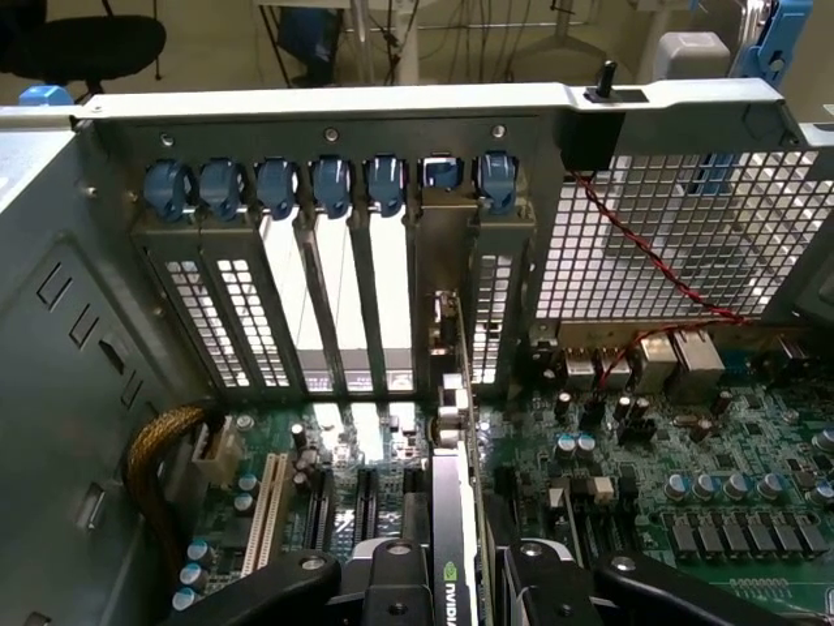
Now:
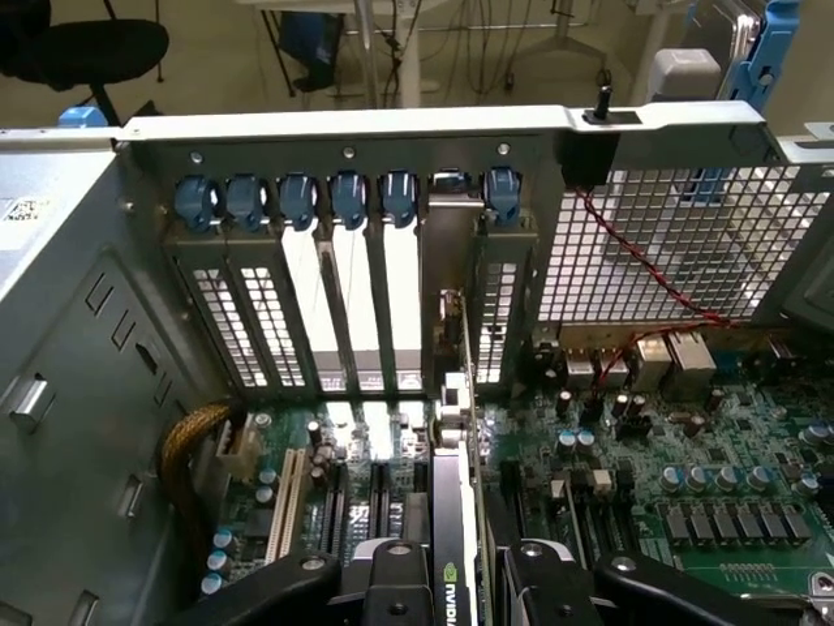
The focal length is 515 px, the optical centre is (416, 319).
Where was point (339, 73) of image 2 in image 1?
[338, 71]
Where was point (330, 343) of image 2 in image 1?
[315, 341]
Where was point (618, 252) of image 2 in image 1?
[621, 244]
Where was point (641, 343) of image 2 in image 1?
[645, 342]
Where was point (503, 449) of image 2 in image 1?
[498, 454]
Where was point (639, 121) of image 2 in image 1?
[645, 100]
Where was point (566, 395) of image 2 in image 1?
[565, 397]
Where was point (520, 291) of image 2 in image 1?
[516, 286]
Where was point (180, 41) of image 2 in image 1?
[179, 38]
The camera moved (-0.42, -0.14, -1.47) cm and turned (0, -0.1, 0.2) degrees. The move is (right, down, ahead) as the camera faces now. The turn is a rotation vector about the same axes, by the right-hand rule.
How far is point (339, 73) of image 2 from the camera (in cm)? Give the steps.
Match in image 1: (338, 71)
Lens distortion: small
Corrected for the turn = (338, 71) rotated by (0, 0.1, -0.2) degrees = (338, 71)
Parallax in y = 71 - 73 = -2 px, too small to triangulate
Depth by eye ≈ 272.3 cm
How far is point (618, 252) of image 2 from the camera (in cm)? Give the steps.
Match in image 1: (621, 244)
Lens distortion: small
Corrected for the turn = (621, 244) rotated by (0, 0.1, -0.2) degrees = (622, 243)
Parallax in y = 243 - 252 = -9 px, too small to triangulate
Depth by eye ≈ 23.1 cm
